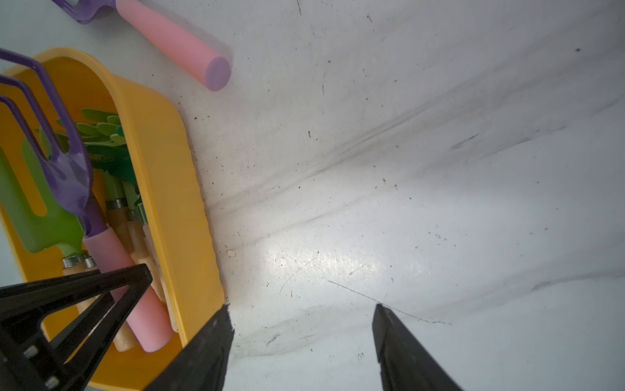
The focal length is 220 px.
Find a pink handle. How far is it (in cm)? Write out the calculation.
Pixel: (207, 65)
Opposite edges: (163, 52), (181, 28)
Apparent size = √((181 - 163)² + (52 - 28)²) = 30 px
Physical size ≈ 2.2 cm
Distance = focal length · physical size / apparent size = 220 · 2.2 / 30 = 16.1 cm
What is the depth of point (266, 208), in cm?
19.0
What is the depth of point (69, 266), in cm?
19.2
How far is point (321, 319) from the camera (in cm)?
19.8
